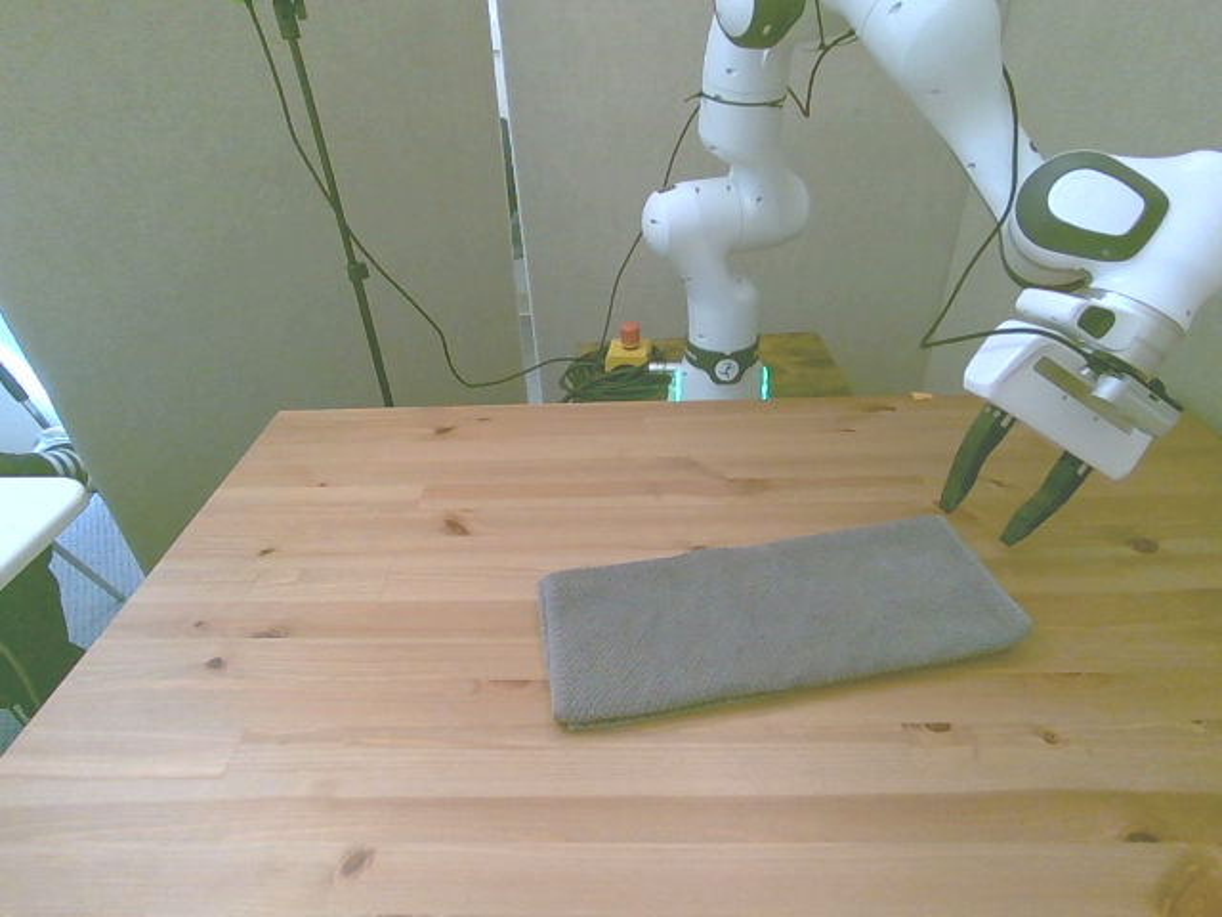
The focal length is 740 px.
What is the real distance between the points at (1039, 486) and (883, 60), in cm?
43.6
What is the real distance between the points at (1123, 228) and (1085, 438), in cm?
17.7
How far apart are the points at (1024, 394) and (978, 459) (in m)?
0.065
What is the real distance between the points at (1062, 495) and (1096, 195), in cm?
26.1
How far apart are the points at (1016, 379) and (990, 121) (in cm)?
29.9
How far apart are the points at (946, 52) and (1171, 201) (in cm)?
23.3
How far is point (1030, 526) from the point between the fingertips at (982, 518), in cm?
4.5
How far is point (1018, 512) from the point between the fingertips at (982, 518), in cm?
4.5
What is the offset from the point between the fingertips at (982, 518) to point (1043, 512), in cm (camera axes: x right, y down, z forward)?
5.5, -0.5, -0.2
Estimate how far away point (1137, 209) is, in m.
0.589
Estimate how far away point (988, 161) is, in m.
0.744
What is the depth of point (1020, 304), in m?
0.634
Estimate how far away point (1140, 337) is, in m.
0.597
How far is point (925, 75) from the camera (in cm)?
69.4
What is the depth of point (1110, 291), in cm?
61.2
